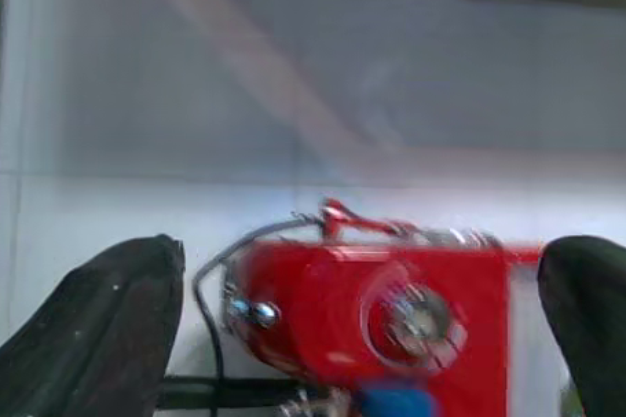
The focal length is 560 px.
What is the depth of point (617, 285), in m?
0.078
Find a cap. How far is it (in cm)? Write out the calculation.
Location: (407, 408)
Endpoints: (360, 403), (434, 409)
Size in the image = sqrt((434 - 360)**2 + (409 - 403)**2) = 74 px
Actual size ~ 3.3 cm
Distance from the camera = focal length * actual size / size in the image = 560 * 3.3 / 74 = 25.0 cm
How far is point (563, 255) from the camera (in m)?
0.093
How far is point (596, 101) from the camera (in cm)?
80.0
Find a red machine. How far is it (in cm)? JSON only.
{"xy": [407, 304], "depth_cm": 40.7}
